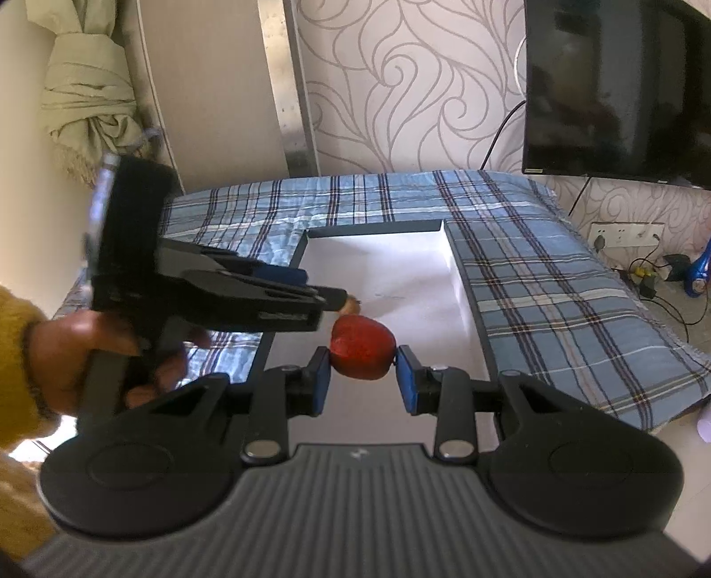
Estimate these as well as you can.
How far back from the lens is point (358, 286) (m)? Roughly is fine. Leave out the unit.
0.36

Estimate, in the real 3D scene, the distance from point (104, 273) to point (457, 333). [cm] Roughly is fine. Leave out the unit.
28

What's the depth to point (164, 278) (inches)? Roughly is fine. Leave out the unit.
6

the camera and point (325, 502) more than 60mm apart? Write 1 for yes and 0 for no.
0

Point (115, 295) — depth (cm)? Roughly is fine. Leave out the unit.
13

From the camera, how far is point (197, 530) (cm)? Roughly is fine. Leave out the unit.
3

